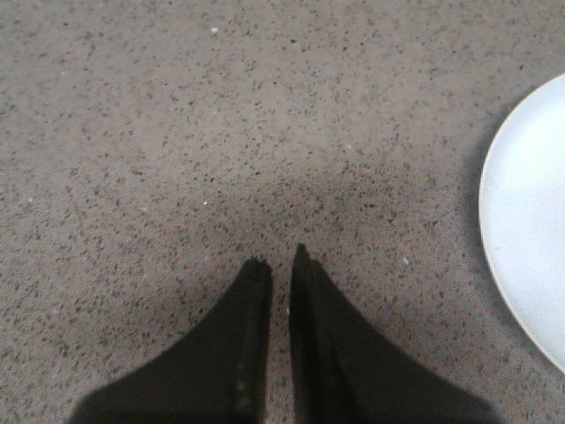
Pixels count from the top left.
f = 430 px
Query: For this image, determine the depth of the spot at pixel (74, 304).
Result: Maybe 0.22m.
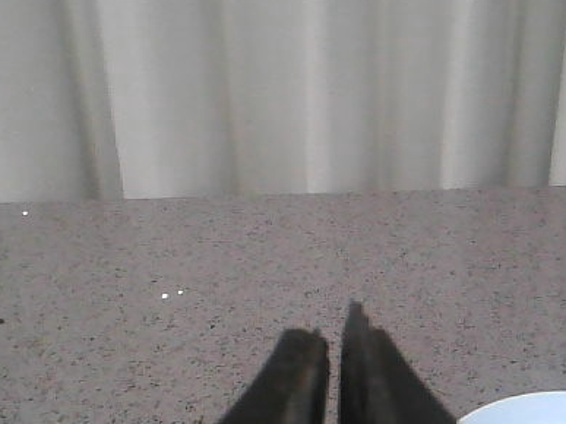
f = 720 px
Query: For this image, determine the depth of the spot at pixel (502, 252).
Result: Maybe 0.58m.
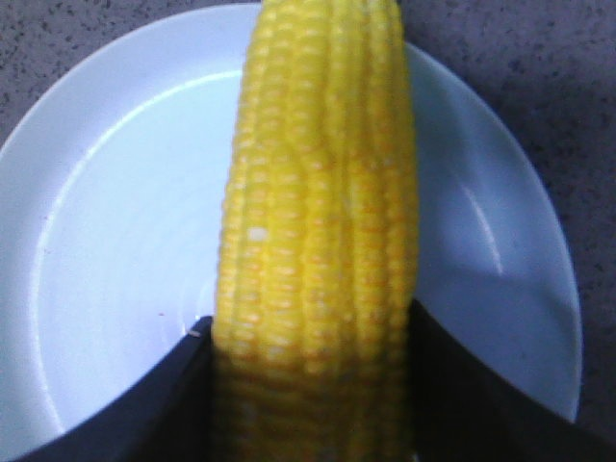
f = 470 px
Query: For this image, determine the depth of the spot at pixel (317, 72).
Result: Maybe 0.10m.
